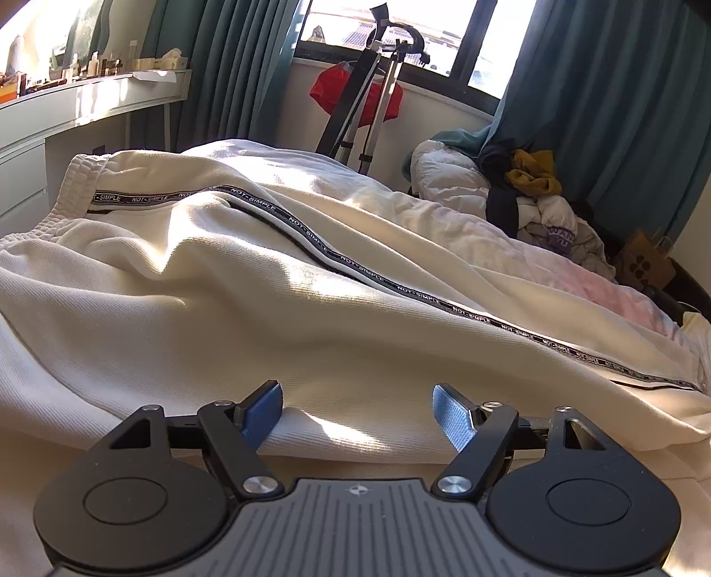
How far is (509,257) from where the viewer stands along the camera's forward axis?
466mm

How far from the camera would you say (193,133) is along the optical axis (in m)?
1.37

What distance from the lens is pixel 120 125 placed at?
1.21 meters

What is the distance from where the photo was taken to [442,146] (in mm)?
1160

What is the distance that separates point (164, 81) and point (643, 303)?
5.686 feet

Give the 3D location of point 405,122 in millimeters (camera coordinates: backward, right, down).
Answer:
(-1329, 206, -855)

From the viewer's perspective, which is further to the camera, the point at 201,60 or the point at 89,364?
the point at 201,60

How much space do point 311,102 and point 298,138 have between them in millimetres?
195

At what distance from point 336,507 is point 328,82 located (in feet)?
4.63

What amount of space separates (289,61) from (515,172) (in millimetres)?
1116

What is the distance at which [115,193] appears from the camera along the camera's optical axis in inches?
9.04

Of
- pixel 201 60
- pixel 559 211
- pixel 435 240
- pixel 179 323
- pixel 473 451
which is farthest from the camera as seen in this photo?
pixel 201 60

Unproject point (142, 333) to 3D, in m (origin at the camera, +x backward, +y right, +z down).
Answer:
(-0.145, -0.113, 0.013)

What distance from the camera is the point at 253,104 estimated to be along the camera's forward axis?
128.2 centimetres

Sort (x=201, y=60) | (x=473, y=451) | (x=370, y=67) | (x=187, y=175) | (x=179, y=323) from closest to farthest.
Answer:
(x=473, y=451) < (x=179, y=323) < (x=187, y=175) < (x=370, y=67) < (x=201, y=60)

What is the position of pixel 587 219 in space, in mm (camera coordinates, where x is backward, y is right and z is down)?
(-1099, 943, -374)

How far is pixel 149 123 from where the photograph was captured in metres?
1.29

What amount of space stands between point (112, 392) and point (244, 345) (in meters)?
0.08

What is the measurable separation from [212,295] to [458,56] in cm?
170.2

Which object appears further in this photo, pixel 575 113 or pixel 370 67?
pixel 575 113

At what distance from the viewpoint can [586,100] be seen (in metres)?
1.03

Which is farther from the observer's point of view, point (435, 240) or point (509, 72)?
point (509, 72)

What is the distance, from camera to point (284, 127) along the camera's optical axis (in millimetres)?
1422
